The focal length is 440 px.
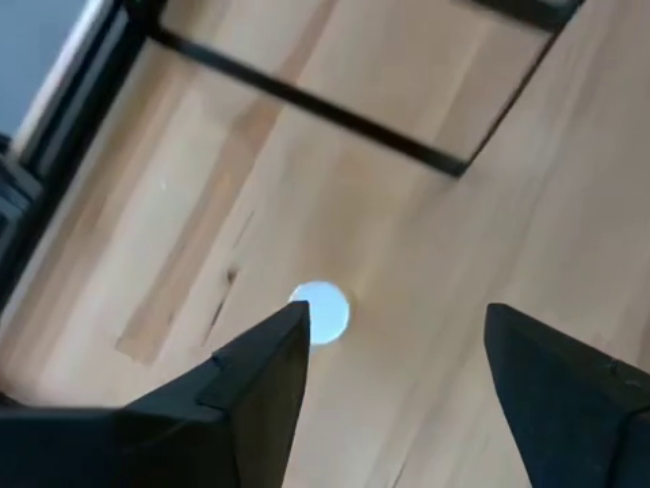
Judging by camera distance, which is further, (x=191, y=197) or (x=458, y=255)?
(x=191, y=197)

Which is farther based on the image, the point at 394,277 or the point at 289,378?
the point at 394,277

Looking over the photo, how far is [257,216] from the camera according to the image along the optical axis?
0.261 metres

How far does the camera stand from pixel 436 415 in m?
0.239

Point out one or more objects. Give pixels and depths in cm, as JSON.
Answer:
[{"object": "white-capped bottle", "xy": [320, 311], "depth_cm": 24.6}]

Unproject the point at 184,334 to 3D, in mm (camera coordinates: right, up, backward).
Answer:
(-81, -52, -263)

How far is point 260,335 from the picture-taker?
8.5cm

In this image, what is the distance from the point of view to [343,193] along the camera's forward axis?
0.256m

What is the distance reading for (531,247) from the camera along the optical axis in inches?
9.41

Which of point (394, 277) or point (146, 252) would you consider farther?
point (146, 252)

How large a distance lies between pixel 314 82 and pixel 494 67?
0.107 metres

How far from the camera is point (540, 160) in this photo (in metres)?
0.242

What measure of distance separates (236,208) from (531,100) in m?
0.184

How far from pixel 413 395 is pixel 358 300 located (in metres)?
0.061

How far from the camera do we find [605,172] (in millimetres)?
236

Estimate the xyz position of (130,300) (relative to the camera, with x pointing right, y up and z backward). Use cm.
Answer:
(-11.4, -3.3, -26.8)

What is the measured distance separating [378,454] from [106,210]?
0.212 m

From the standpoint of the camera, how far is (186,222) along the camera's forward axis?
26.7 centimetres
